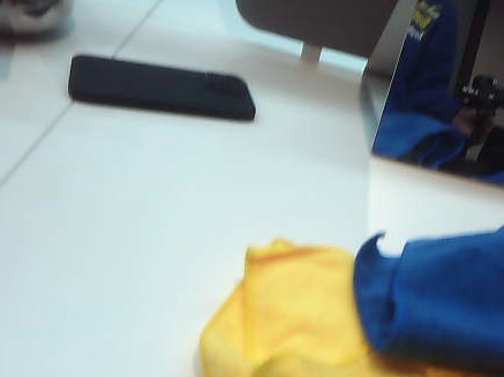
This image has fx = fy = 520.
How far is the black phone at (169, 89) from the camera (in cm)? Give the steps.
Real span: about 16.1 cm
Edges: (69, 76), (252, 101)
Apparent span = sqrt((252 - 69)^2 + (101 - 76)^2) = 185 px
Distance from the camera = focal length * real span / apparent span = 520 * 16.1 / 185 = 45.3 cm
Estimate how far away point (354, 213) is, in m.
0.43
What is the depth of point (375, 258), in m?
0.34
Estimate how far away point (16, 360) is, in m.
0.26
